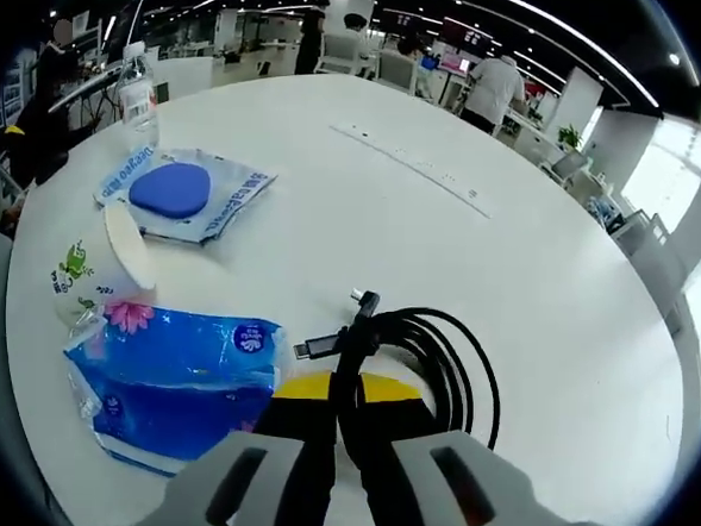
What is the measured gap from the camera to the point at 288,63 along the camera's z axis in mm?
3320

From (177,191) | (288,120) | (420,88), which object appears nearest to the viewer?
(177,191)

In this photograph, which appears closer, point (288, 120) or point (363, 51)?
point (288, 120)

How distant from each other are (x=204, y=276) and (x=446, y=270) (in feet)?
0.670

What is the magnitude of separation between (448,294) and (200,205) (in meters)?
0.232

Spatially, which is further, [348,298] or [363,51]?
[363,51]

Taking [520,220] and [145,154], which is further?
[520,220]

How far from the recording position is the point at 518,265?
25.2cm

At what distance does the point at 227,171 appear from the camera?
0.227m

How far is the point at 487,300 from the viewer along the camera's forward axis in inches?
8.12

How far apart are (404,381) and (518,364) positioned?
4.40 inches

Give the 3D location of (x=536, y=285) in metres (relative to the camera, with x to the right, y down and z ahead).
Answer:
(0.221, 0.026, 0.239)

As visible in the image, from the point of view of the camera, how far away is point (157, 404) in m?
0.084

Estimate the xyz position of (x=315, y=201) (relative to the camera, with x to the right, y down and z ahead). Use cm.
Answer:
(-3.4, -6.1, 24.2)

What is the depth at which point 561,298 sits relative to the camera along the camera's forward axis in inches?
9.34

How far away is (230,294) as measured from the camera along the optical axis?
0.160 m

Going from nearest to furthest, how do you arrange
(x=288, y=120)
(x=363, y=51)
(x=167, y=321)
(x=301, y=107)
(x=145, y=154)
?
(x=167, y=321) → (x=145, y=154) → (x=288, y=120) → (x=301, y=107) → (x=363, y=51)

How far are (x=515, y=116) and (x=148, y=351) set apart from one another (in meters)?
3.300

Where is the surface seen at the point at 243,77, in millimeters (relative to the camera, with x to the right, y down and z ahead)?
(-1946, -3411, 3373)

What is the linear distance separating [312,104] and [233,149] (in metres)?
0.276

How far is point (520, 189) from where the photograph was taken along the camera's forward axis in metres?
0.426

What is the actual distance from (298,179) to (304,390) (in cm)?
22.8

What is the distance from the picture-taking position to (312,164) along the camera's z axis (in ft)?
0.943
